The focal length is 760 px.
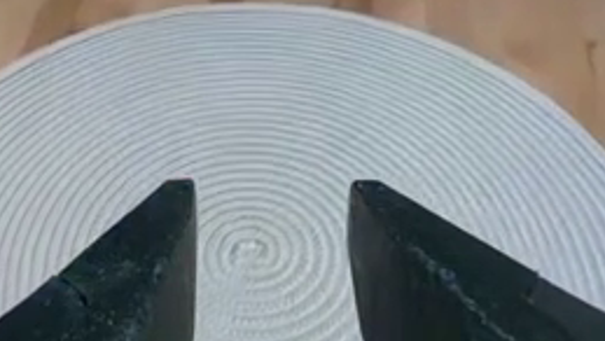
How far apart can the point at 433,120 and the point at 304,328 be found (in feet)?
0.456

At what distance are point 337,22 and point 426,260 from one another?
0.379m

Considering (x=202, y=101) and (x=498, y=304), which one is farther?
(x=202, y=101)

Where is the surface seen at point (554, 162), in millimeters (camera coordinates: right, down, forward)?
(119, -5, 381)

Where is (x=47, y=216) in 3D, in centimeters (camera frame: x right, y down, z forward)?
(-11.7, 2.1, 34.1)

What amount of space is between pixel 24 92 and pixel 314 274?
187mm

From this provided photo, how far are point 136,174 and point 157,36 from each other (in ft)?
0.352

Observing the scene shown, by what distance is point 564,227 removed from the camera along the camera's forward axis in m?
0.356

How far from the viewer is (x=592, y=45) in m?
0.449

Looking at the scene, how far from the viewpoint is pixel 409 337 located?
0.086m

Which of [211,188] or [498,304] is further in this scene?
[211,188]

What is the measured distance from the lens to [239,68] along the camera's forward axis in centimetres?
41.6

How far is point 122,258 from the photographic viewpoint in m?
0.079

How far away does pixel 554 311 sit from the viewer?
0.239 feet

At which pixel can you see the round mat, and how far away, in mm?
[255,213], 350 mm

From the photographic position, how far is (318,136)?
0.384 m

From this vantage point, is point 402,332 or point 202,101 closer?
point 402,332

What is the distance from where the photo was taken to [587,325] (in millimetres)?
71
